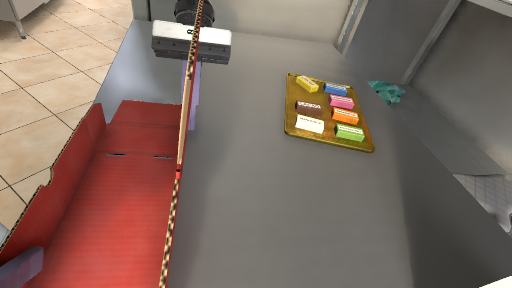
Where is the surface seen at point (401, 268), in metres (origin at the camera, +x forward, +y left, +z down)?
(0.355, -0.198, 0.169)

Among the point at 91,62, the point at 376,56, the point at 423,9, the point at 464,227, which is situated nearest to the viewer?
the point at 464,227

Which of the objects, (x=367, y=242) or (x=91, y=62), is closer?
(x=367, y=242)

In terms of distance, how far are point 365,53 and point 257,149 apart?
1262 millimetres

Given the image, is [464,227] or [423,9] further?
[423,9]

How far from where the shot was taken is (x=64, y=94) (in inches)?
70.21

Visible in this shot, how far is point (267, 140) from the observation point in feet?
1.649

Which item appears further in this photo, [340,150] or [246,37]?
[246,37]

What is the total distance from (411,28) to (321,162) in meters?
1.036

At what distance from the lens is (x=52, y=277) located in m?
0.271

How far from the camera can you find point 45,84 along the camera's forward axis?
1825 mm

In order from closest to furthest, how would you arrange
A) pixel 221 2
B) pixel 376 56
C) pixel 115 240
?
pixel 115 240
pixel 221 2
pixel 376 56

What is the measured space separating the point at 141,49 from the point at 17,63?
1978mm

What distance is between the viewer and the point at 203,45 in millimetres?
440

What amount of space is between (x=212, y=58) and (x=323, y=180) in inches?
11.42

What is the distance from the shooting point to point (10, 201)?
117.3 cm

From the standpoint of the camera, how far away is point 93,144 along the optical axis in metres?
0.395

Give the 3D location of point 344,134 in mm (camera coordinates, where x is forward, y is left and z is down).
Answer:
(539, -183, -20)

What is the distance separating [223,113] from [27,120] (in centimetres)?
163.8

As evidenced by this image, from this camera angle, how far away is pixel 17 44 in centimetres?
213.7

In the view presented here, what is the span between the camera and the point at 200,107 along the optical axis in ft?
1.777

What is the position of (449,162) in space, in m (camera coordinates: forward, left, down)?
(0.769, -0.571, 0.055)

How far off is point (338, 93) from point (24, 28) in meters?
2.989
